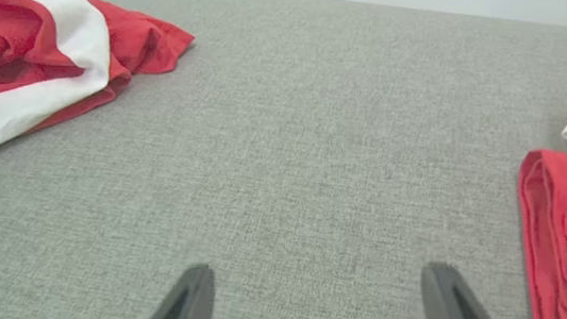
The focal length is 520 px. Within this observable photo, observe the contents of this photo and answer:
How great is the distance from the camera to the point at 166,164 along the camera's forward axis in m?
0.242

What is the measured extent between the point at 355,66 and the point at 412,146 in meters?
0.088

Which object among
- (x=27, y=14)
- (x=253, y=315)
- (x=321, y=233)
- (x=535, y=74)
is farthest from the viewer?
(x=535, y=74)

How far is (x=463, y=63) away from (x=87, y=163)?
0.728 ft

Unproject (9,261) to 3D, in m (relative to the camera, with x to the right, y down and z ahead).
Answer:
(-0.107, 0.040, 0.202)

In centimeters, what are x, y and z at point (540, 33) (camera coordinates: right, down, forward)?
(18.5, -9.0, 38.6)

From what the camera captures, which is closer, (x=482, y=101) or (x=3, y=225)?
(x=3, y=225)

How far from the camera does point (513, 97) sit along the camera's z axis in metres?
0.286

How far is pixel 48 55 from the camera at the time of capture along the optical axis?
0.872 feet

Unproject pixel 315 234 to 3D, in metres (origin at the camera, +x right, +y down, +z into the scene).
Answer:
(0.012, 0.030, 0.204)

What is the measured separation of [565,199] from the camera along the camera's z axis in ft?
0.606

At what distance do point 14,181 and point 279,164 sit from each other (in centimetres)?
11.9

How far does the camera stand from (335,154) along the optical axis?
0.796 feet

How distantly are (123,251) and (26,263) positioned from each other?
0.125 feet

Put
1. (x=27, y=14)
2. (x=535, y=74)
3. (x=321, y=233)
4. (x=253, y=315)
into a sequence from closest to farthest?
(x=253, y=315), (x=321, y=233), (x=27, y=14), (x=535, y=74)

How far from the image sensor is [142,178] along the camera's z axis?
235 millimetres

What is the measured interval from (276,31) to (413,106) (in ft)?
0.433

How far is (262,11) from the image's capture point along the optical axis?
1.332 ft

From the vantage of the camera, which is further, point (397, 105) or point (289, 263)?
point (397, 105)

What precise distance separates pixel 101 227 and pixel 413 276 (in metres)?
0.126

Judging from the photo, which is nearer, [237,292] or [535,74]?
[237,292]

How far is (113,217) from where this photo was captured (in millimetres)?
216

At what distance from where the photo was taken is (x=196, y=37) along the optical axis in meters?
0.362
